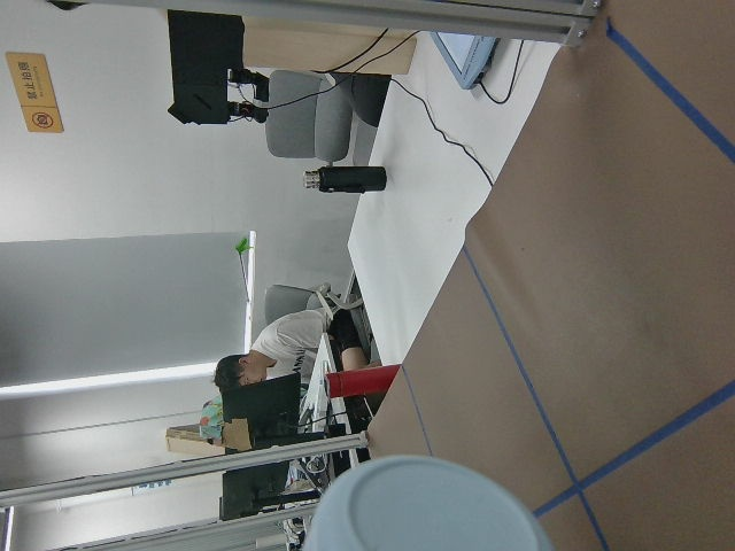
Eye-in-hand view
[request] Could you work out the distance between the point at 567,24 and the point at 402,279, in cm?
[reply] around 91.0 centimetres
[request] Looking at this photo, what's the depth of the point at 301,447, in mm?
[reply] around 1390 millimetres
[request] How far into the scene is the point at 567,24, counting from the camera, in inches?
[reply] around 22.1 inches
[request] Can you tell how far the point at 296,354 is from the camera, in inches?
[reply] around 109.3 inches
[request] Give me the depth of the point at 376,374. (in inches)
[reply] around 54.0 inches
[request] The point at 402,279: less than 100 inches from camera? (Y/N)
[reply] Y
